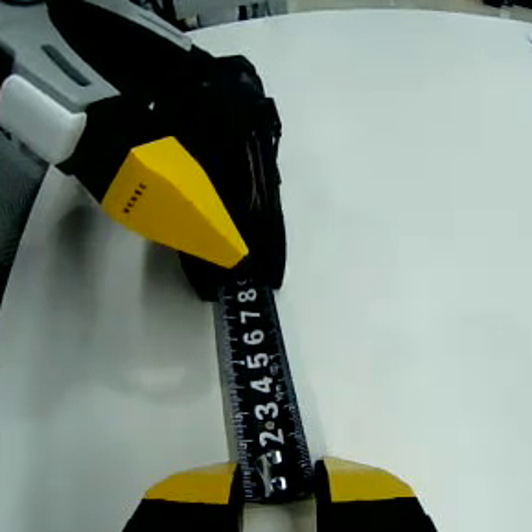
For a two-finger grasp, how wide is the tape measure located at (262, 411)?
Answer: 2.4 centimetres
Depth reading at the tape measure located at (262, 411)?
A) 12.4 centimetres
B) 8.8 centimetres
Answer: A)
